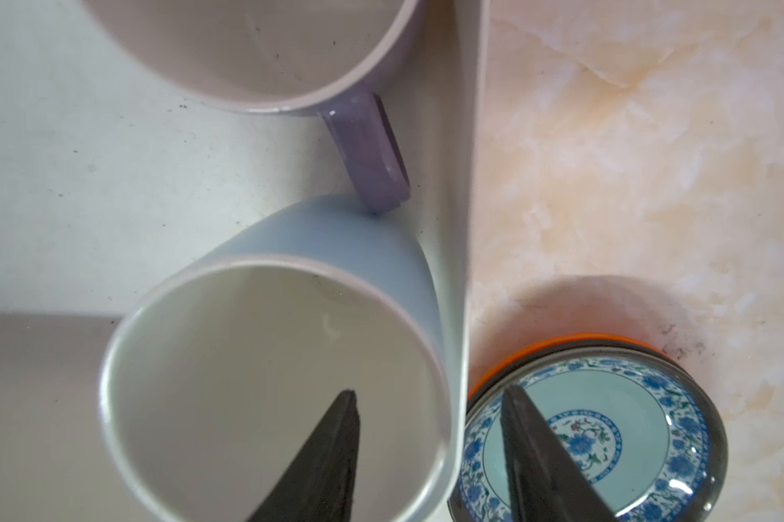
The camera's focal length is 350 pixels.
Question: To measure how far the lavender mug seen at (269, 12) is from the gripper, holding the tape's zero end at the lavender mug seen at (269, 12), which way would the tape run as seen from the camera, left or right?
(a) left (b) right
Answer: b

Question: Suppose a robot drags the teal patterned plate seen at (634, 420) a little to the left. Relative to the image, is that toward the centre or away from the centre?
(a) away from the centre (b) toward the centre
Answer: b

